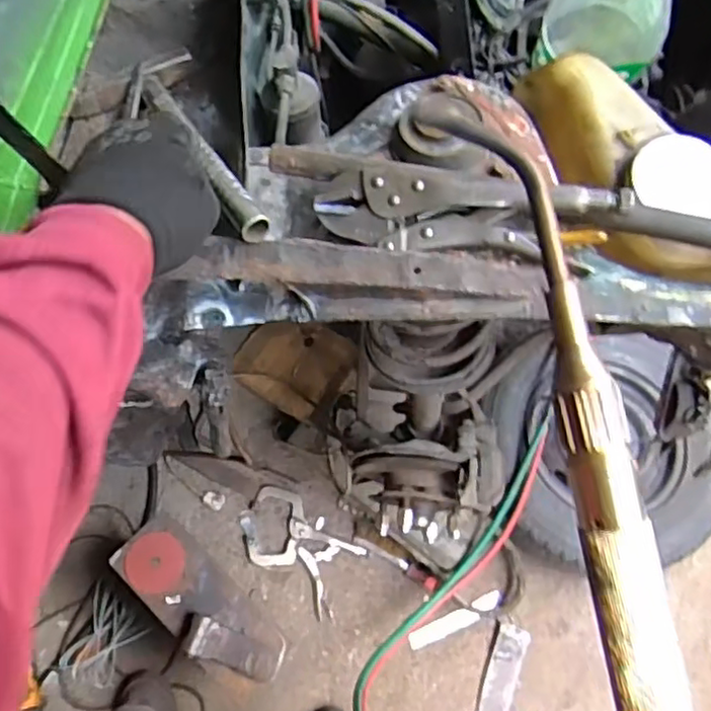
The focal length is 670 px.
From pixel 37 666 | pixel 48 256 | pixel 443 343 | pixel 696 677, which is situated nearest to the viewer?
pixel 48 256

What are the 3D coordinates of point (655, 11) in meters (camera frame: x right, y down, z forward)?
(0.244, -0.281, 0.573)

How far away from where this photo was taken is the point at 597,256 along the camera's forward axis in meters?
0.494

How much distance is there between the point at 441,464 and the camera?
951mm

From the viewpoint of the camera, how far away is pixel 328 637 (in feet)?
4.409

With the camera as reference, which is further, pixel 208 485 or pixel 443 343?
pixel 208 485

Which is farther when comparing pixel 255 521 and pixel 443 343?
pixel 255 521

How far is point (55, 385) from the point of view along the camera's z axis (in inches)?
10.96

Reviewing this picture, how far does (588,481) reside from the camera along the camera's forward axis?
27.3 cm

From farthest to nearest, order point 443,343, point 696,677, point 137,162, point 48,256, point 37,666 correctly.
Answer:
1. point 696,677
2. point 37,666
3. point 443,343
4. point 137,162
5. point 48,256

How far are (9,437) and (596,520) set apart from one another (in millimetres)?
233

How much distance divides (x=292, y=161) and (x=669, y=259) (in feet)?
0.970

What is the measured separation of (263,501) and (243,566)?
13.8 cm

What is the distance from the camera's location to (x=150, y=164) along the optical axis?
0.369 meters

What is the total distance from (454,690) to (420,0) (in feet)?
4.062

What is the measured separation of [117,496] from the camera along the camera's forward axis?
1.372 metres

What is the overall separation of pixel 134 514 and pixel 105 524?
60 mm

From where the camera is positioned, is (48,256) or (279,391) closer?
(48,256)

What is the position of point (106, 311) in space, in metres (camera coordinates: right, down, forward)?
(-0.114, -0.020, 0.299)

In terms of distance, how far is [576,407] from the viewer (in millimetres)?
269

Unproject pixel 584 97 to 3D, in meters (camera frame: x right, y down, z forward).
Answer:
(0.181, -0.205, 0.552)

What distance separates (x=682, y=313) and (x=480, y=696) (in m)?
1.130

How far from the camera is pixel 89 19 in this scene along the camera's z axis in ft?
1.677
